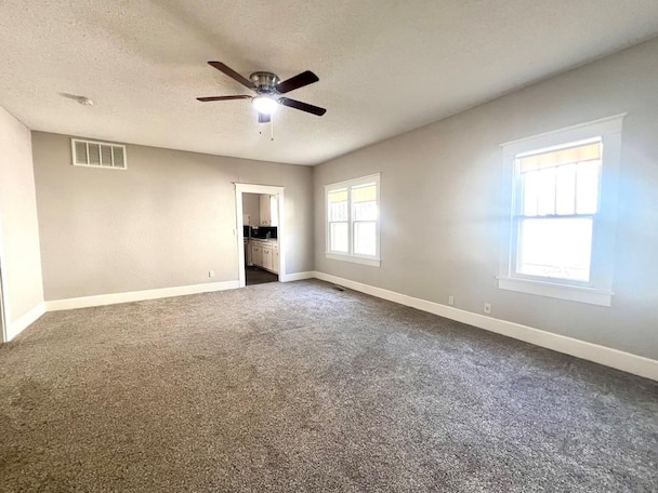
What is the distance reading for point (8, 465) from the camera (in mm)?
1564

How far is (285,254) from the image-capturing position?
651cm

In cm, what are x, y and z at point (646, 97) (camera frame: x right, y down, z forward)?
(259, -121, 222)

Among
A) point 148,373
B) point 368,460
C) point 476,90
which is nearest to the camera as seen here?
point 368,460

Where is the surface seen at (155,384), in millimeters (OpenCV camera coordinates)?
(-1417, 1128, 2344)

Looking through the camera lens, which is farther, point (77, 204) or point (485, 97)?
point (77, 204)

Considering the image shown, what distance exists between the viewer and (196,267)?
554 centimetres

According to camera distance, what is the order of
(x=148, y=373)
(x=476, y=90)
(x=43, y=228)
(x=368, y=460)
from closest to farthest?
(x=368, y=460) < (x=148, y=373) < (x=476, y=90) < (x=43, y=228)

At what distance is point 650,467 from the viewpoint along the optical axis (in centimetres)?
146

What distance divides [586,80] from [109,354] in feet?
17.4

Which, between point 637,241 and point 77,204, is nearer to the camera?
point 637,241

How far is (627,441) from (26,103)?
6.15 m

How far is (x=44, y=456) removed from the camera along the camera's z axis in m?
1.62

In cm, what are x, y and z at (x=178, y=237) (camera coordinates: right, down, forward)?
(-282, -17, 534)

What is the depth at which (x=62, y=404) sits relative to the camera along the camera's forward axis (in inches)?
82.7

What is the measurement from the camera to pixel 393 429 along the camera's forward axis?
5.82 ft

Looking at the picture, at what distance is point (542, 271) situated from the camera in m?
2.95

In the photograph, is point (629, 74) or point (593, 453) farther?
point (629, 74)

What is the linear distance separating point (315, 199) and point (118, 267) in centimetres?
404

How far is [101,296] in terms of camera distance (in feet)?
15.6

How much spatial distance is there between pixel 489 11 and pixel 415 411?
2794mm

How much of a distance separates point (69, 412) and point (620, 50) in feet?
16.8

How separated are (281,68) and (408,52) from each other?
1.13m
